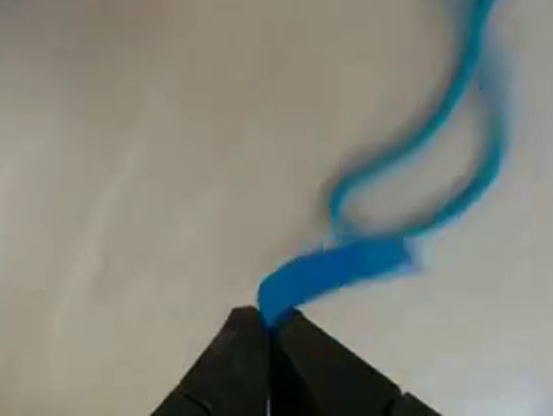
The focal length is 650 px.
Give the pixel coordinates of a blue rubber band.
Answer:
[402,185]

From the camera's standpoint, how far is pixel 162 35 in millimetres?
134

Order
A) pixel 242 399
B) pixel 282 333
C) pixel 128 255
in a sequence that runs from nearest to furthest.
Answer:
pixel 242 399, pixel 282 333, pixel 128 255

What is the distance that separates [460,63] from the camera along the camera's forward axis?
0.471ft

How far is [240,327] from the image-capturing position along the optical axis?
0.10m

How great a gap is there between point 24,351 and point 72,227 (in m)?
0.04

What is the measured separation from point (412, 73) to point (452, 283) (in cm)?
5.7

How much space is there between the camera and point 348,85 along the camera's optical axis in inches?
5.64

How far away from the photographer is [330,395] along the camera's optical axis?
0.243 feet

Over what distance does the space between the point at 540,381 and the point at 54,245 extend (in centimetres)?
13.7

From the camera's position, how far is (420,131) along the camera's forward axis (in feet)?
0.49

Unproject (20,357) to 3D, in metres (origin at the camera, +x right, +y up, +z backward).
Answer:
(-0.070, -0.041, -0.170)

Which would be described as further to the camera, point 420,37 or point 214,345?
point 420,37

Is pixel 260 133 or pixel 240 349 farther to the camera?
pixel 260 133

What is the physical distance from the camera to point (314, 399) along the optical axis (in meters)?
0.07

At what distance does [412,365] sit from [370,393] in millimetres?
113

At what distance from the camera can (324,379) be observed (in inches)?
3.08

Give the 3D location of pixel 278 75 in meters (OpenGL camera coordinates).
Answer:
(0.000, 0.028, -0.141)
